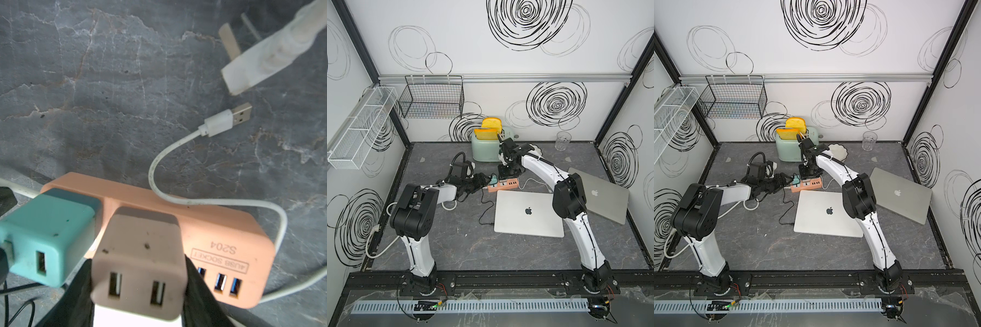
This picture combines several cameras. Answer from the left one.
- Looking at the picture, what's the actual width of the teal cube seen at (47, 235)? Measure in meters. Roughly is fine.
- 0.05 m.
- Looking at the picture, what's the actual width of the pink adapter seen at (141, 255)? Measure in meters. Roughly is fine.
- 0.04 m.
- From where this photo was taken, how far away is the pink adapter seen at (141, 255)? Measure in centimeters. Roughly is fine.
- 8 cm.
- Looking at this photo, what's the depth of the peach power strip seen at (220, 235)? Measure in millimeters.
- 106 mm.
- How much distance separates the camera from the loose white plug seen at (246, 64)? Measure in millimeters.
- 89 mm.
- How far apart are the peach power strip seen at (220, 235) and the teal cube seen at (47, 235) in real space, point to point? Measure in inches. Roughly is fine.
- 4 in.
